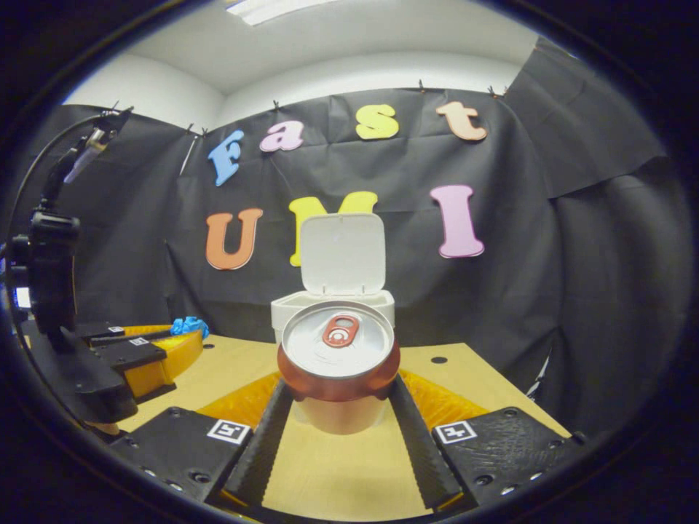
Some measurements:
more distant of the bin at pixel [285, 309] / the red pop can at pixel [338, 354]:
the bin
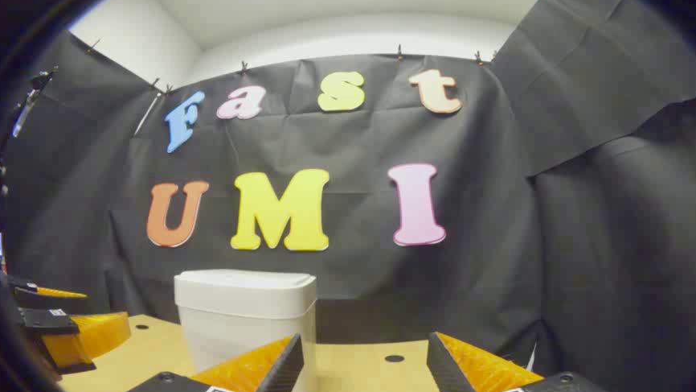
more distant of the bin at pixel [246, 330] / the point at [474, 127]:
the point at [474, 127]
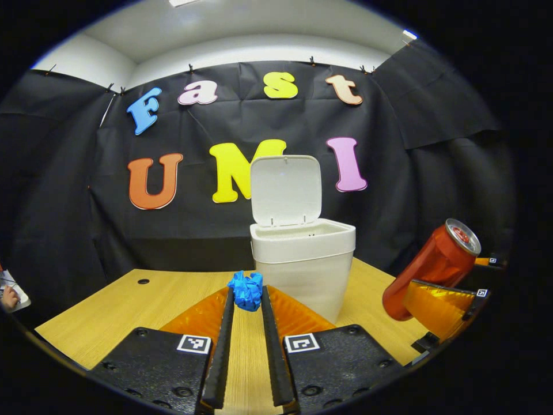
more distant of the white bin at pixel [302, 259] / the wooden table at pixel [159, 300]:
the wooden table
